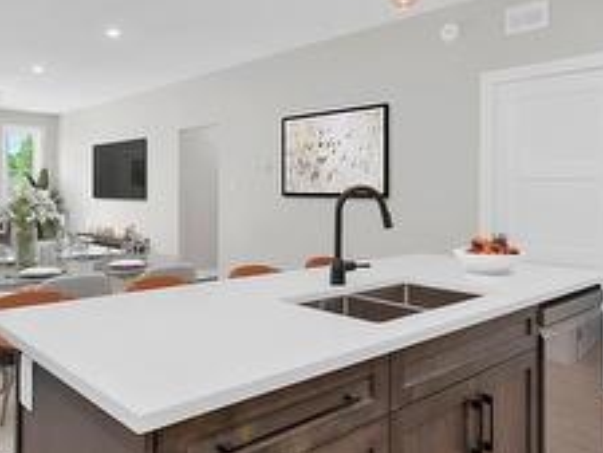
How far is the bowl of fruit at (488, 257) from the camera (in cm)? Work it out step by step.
Edges: (456, 258), (520, 252)
True span ~ 26.3 cm
Span in the image = sqrt((520 - 456)**2 + (258 - 252)**2) = 64 px
Focal length ~ 540 px
Depth = focal length * true span / span in the image = 540 * 26.3 / 64 = 221.9 cm
